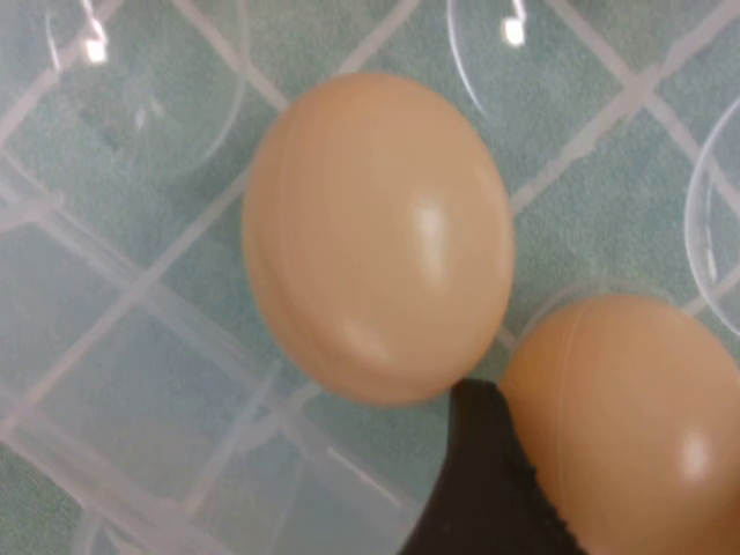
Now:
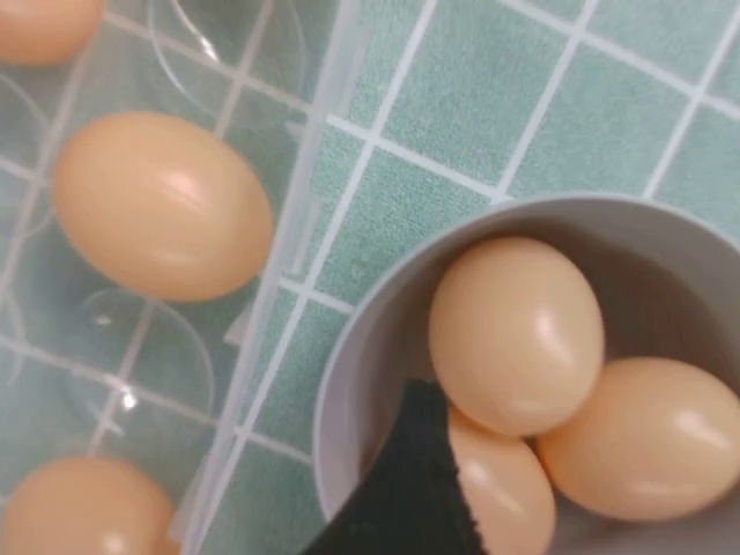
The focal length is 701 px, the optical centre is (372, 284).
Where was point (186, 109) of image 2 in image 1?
out of view
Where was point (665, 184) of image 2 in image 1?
out of view
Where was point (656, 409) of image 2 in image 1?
out of view
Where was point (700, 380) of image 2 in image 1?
out of view
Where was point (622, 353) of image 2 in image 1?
out of view
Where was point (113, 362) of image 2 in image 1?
out of view
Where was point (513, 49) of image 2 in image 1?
out of view
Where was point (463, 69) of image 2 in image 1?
out of view
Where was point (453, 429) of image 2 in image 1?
on the gripper
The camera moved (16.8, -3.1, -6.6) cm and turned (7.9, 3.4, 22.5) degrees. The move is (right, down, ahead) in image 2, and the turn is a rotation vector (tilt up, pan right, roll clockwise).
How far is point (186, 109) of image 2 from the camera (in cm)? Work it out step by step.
In image 1: out of view, so can't triangulate
Depth ≈ 19.5 cm
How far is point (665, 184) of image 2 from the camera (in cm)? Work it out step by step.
In image 1: out of view, so can't triangulate
Depth ≈ 20.2 cm
